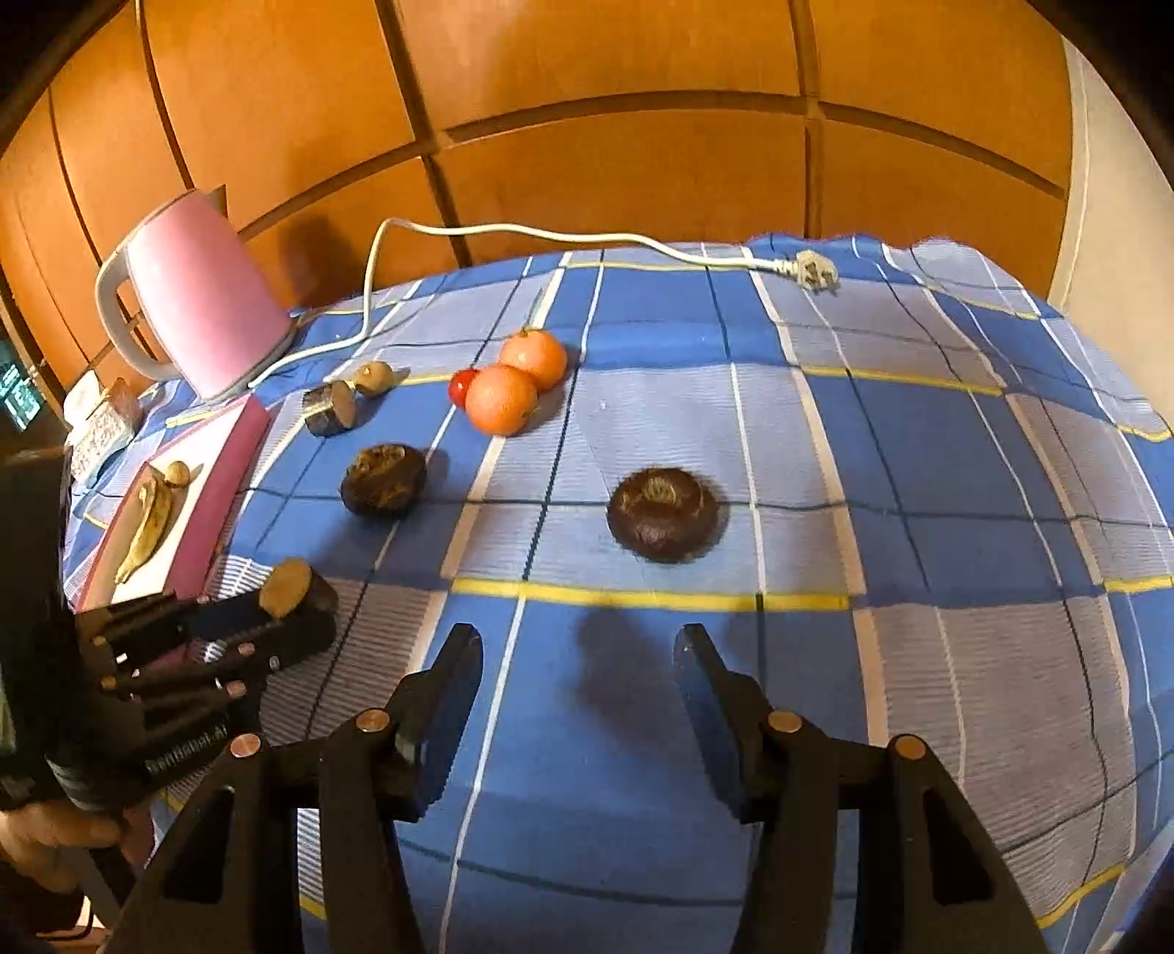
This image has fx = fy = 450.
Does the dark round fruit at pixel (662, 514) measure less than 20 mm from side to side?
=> No
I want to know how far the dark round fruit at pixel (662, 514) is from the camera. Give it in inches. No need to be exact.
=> 7 in
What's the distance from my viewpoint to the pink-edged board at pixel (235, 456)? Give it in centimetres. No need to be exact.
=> 26 cm
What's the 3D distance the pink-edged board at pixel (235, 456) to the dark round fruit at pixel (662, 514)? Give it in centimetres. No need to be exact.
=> 30 cm
